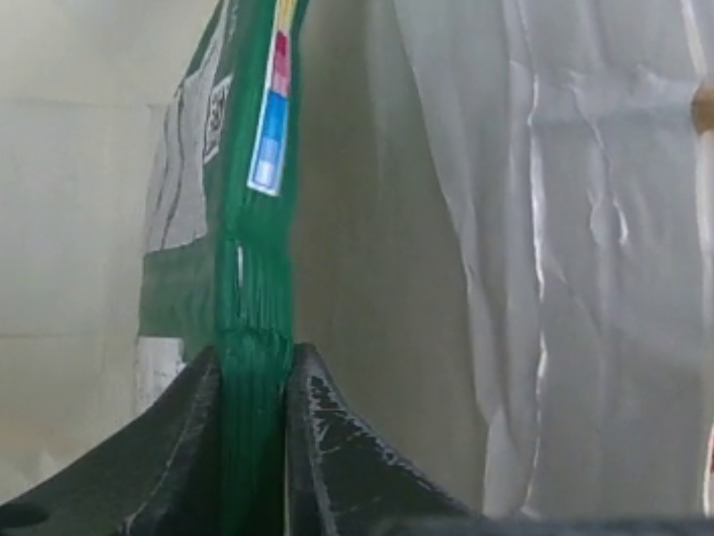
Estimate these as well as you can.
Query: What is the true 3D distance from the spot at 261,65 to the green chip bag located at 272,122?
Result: 1.0 centimetres.
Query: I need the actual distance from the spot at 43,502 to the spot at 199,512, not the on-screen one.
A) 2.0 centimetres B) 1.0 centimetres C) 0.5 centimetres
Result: A) 2.0 centimetres
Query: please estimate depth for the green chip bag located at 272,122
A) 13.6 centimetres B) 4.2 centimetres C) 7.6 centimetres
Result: A) 13.6 centimetres
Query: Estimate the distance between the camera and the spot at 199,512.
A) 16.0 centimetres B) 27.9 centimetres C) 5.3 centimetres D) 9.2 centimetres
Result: D) 9.2 centimetres
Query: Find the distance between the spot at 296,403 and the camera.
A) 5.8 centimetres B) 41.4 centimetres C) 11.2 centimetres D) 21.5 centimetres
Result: C) 11.2 centimetres
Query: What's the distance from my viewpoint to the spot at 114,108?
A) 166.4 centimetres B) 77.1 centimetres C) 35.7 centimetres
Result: C) 35.7 centimetres
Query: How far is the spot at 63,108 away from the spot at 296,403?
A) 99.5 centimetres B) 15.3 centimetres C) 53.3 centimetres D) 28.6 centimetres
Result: D) 28.6 centimetres
